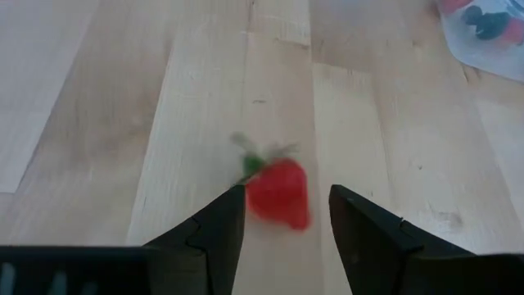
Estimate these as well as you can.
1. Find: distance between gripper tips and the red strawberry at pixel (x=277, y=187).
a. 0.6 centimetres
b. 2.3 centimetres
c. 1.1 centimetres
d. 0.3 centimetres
b
